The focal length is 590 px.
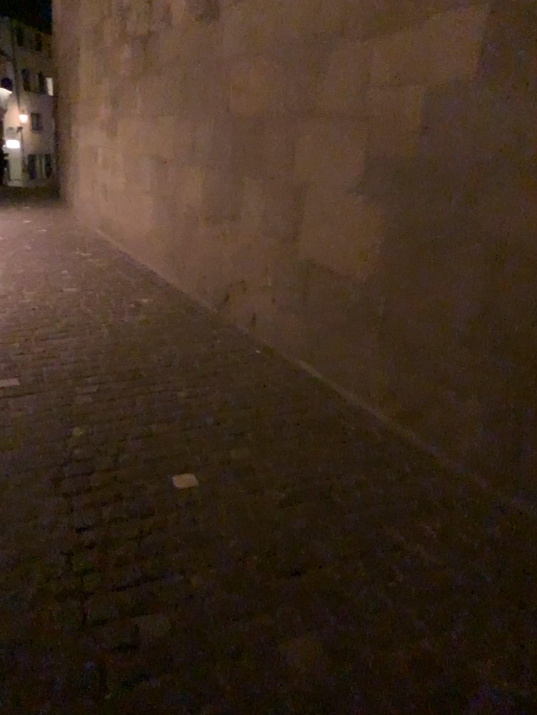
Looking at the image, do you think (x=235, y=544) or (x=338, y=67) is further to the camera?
(x=338, y=67)

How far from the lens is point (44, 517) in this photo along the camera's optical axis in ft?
6.82

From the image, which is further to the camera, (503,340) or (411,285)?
(411,285)

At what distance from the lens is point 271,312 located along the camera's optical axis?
379 cm

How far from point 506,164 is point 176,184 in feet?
10.9

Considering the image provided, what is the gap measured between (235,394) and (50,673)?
5.59 feet

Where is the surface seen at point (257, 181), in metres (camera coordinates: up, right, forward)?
(1.08, -0.07, 3.83)

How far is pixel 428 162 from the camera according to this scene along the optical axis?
2516 millimetres

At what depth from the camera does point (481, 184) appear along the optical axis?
229 cm

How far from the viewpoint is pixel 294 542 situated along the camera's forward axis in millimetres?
2000

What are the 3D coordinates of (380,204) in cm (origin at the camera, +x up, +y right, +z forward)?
(68, 53, 279)

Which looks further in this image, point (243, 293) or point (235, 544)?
point (243, 293)

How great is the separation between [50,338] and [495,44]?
2909 millimetres

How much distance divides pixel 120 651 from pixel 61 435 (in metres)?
1.24

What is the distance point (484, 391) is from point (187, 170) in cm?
330

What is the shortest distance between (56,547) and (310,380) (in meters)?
1.69

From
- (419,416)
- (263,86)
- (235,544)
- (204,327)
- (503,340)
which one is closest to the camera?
(235,544)

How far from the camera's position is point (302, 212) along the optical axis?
3.38 meters

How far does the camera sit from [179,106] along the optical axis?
16.1ft

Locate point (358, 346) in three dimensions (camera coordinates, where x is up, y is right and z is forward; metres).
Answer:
(0.02, 0.46, 3.03)

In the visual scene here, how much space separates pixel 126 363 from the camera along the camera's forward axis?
3.41 metres

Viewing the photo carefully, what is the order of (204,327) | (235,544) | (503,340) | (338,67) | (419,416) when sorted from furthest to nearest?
(204,327) → (338,67) → (419,416) → (503,340) → (235,544)

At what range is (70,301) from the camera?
448 cm
